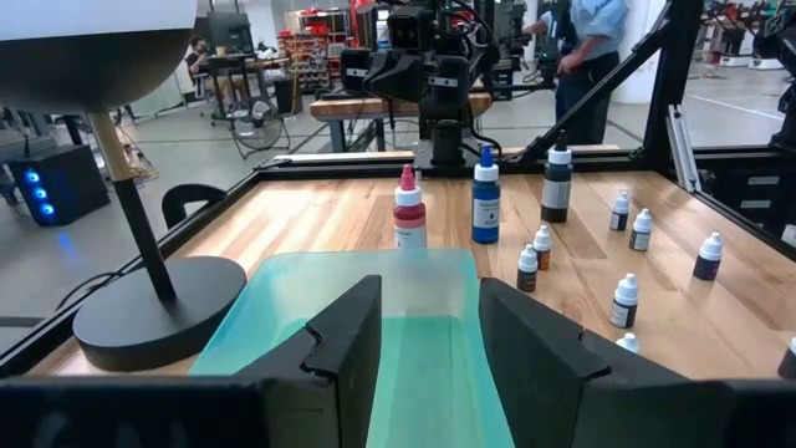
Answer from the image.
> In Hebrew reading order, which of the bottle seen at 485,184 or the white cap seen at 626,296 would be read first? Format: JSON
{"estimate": "the white cap"}
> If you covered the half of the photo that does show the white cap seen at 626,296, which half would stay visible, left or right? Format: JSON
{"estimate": "left"}
